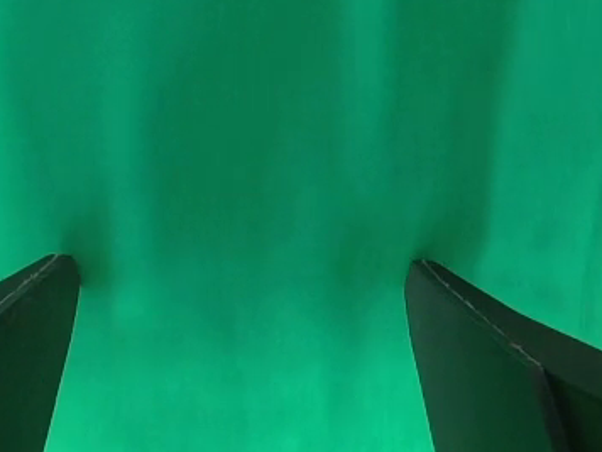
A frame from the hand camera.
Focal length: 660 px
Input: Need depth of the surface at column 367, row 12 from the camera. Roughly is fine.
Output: About 5 inches
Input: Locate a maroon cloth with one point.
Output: Not in view
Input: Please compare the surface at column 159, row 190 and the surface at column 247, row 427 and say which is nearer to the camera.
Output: The surface at column 159, row 190
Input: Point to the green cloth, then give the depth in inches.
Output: column 264, row 9, 5 inches
